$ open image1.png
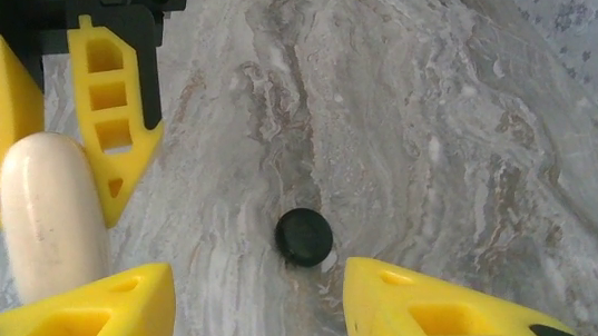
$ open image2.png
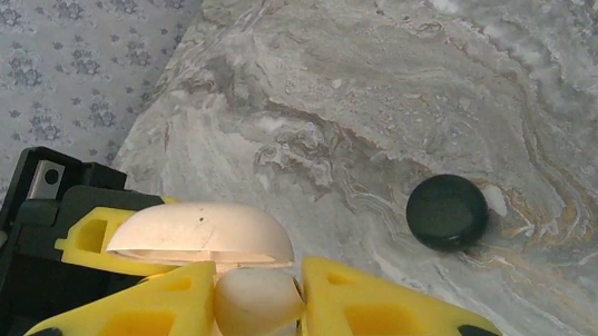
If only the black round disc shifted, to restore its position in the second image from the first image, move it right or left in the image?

right

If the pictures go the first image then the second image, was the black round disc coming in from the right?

no

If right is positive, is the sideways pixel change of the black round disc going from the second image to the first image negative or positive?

negative

